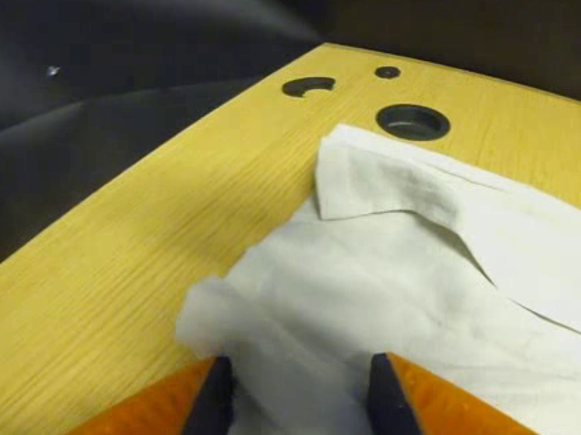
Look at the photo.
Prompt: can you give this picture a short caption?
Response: gripper over a crumpled white cloth

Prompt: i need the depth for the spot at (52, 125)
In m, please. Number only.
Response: 0.469

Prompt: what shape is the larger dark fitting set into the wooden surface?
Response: it's round, though it looks oval from this angle.

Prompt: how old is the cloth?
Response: i can't tell the cloth's age from a photo.

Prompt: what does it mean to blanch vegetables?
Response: boil them briefly, then chill in ice water

